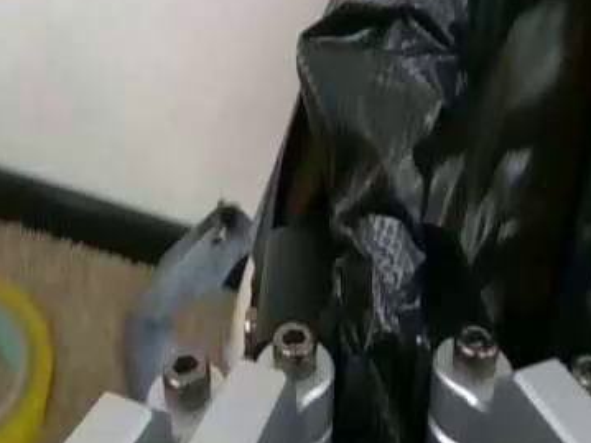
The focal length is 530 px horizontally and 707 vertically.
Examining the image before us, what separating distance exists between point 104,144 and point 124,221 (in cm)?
6.8

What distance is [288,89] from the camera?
1.422 ft

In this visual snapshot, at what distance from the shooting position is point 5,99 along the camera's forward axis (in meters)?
0.426

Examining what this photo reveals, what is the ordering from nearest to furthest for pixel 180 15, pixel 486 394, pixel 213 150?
1. pixel 486 394
2. pixel 180 15
3. pixel 213 150

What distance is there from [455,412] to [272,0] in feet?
1.100

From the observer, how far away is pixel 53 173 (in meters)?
0.472

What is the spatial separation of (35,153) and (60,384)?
14.9 cm

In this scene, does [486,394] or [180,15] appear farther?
[180,15]

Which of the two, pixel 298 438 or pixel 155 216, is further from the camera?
pixel 155 216

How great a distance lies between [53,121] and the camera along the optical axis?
0.441m

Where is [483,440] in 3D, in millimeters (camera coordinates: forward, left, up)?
(87, -31, -27)

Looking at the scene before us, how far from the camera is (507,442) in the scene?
0.266ft

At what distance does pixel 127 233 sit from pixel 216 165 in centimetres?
10.8

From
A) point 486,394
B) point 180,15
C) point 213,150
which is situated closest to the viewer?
point 486,394

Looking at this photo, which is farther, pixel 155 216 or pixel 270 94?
pixel 155 216

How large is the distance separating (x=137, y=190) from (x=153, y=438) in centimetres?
42.9

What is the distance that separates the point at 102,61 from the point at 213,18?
0.091m

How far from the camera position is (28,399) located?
0.397m

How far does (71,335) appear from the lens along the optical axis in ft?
1.553

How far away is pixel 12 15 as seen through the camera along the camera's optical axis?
0.386 metres

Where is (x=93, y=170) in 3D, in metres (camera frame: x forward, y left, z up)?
(0.472, 0.178, 0.034)

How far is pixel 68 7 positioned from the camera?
38.4cm

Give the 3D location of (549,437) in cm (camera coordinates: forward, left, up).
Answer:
(7.2, -3.5, -2.2)
